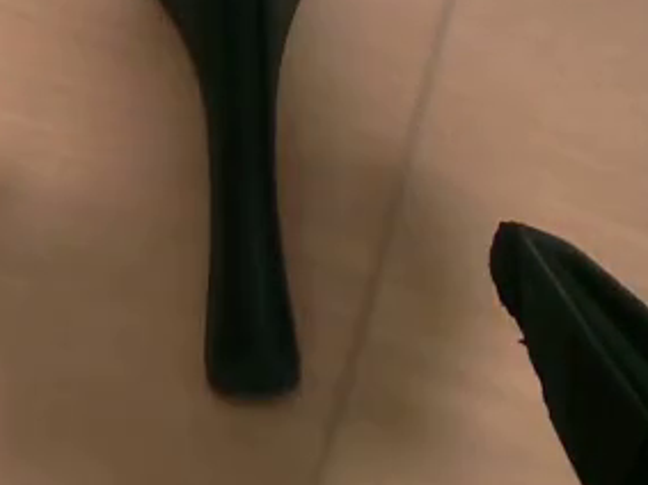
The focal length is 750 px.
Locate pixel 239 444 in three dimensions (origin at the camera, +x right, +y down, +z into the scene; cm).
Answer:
(-2.1, 5.0, 18.1)

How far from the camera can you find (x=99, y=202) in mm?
197

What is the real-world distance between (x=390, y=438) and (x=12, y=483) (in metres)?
0.093

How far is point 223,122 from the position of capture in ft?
0.670

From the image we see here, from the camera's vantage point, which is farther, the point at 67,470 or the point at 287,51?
the point at 287,51

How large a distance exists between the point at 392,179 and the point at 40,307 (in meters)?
0.106

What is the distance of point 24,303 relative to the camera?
0.182 metres

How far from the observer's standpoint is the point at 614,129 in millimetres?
250

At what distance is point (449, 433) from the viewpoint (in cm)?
19.6

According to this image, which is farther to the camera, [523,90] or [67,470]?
[523,90]

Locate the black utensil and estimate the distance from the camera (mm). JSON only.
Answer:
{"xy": [232, 149], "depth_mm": 202}

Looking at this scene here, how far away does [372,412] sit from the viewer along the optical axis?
19.3 centimetres

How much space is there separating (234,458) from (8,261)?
0.077 m

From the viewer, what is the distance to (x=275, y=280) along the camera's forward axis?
0.197 meters

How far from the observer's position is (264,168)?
0.204m

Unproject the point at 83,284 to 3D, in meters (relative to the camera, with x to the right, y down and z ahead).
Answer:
(-0.062, 0.011, 0.187)

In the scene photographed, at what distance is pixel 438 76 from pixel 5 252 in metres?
0.141
